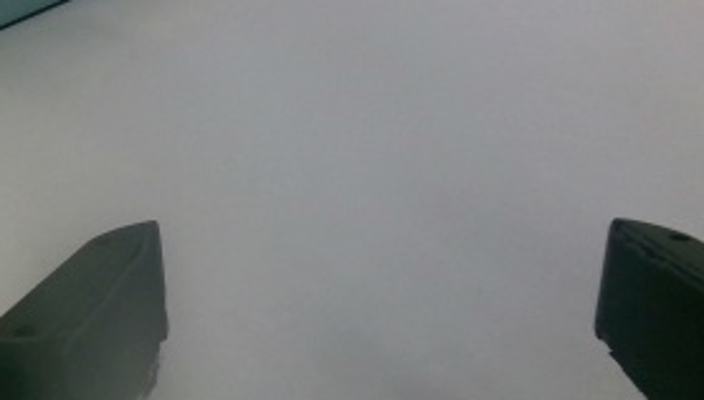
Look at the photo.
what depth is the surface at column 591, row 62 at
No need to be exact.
The camera is 255 mm from the surface at column 591, row 62.

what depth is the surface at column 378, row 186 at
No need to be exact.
The camera is 213 mm from the surface at column 378, row 186.

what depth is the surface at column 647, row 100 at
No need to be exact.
The camera is 234 mm from the surface at column 647, row 100.

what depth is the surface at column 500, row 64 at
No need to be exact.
The camera is 260 mm from the surface at column 500, row 64.

